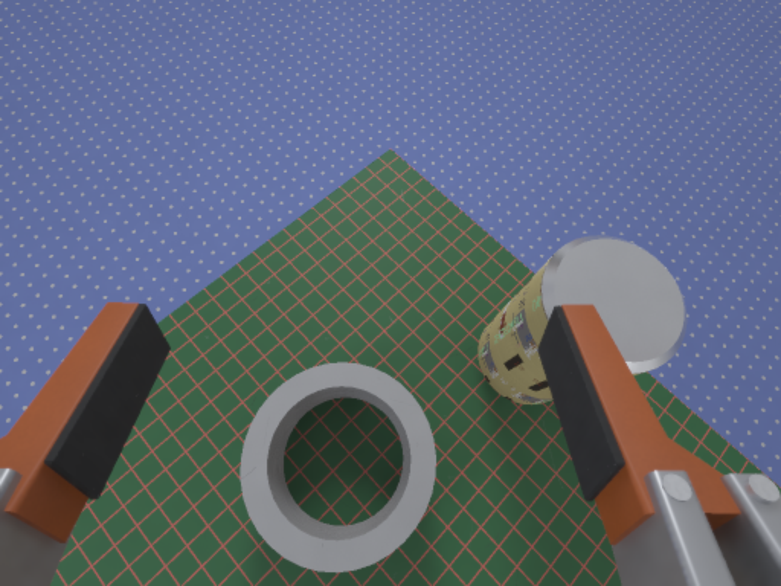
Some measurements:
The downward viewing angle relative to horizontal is 68 degrees.
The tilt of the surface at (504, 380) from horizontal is 90 degrees.
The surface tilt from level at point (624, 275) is 0 degrees.
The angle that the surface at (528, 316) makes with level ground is 90 degrees.
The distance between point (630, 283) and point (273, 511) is 20.4 cm.
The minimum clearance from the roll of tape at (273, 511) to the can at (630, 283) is 5.6 cm.
